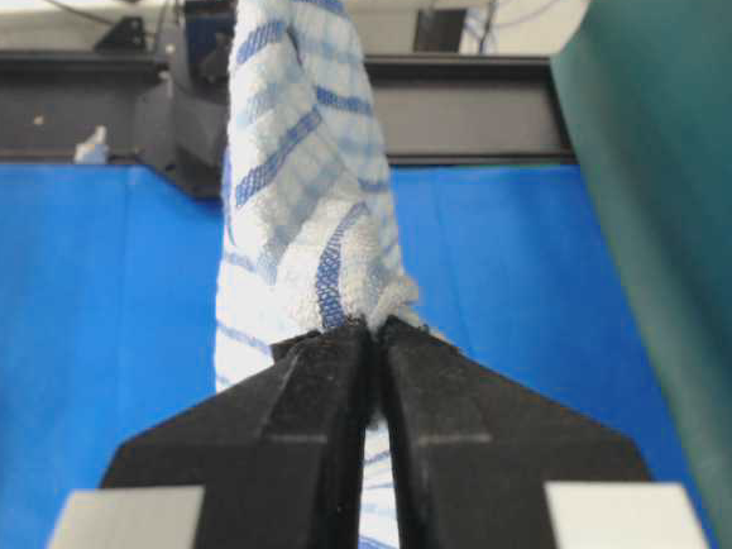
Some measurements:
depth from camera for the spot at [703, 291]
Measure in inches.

about 22.8 in

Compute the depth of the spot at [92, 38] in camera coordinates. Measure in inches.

about 33.2 in

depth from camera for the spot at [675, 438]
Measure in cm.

about 61.0 cm

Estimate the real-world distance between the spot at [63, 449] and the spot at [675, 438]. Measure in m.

about 0.443 m

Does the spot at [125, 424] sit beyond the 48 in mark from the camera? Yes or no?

no

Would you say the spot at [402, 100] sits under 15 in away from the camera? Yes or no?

no

